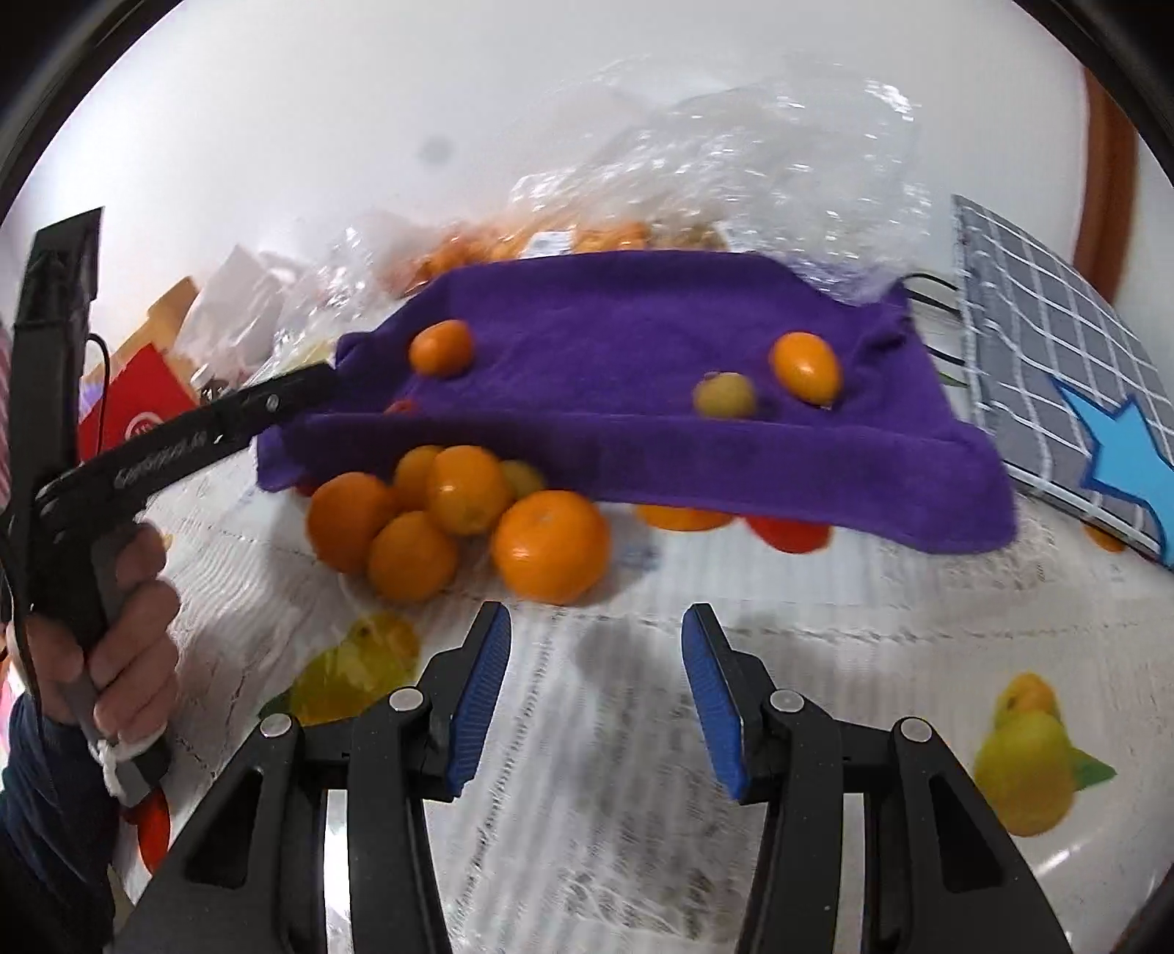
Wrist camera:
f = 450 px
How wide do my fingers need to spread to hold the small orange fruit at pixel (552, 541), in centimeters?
4.0 centimeters
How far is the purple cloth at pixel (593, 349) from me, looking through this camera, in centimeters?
26.4 centimeters
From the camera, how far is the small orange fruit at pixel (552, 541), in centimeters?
14.3 centimeters
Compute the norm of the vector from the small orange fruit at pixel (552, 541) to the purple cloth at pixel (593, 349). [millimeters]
161 millimeters
